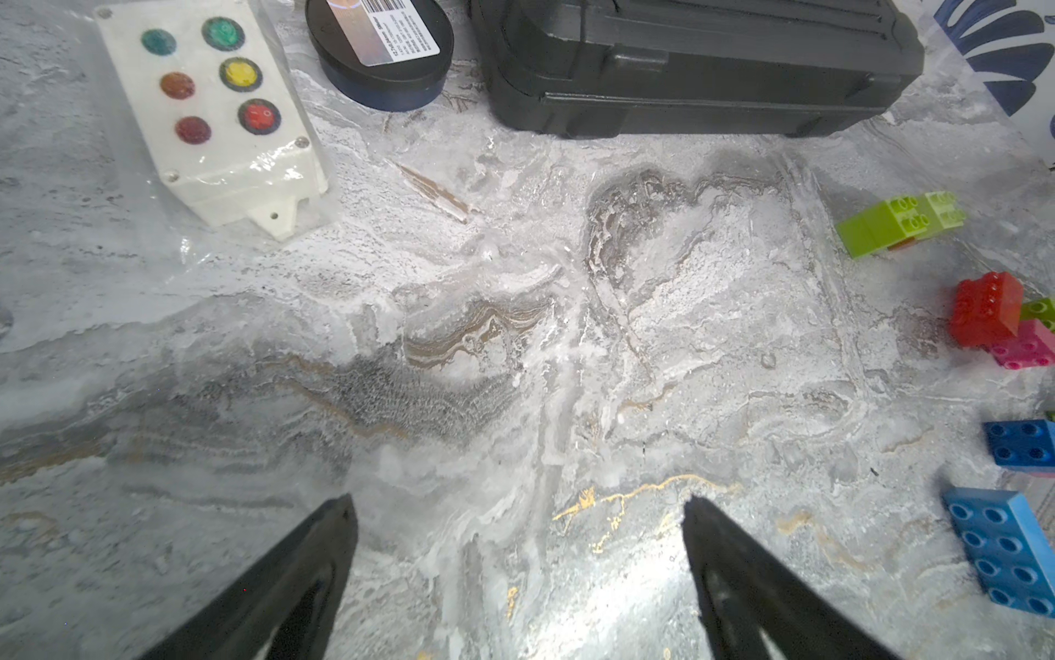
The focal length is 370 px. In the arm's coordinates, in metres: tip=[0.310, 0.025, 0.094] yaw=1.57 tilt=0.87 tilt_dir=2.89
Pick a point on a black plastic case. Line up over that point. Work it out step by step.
Black plastic case: at (591, 67)
Where the gripper would land: (469, 495)
Error right in the image ≈ 0.048 m
Error up in the image ≈ 0.199 m
Image right, in the arm's axes = (cos(yaw), sin(yaw)) = (cos(1.57), sin(1.57)) = (0.001, 1.000)
Image up, in the arm's axes = (-sin(yaw), cos(yaw)) = (-1.000, 0.001)
Move = error right · image right + error up · image up = 0.048 · (0.001, 1.000) + 0.199 · (-1.000, 0.001) = (-0.199, 0.048) m
Goal = tip + move = (0.310, 0.025) + (-0.199, 0.048) = (0.111, 0.073) m
Distance to move = √((-0.199)² + 0.048²) = 0.205 m
Lined up to begin with (within 0.02 m)? 0.205 ≥ 0.02, so no
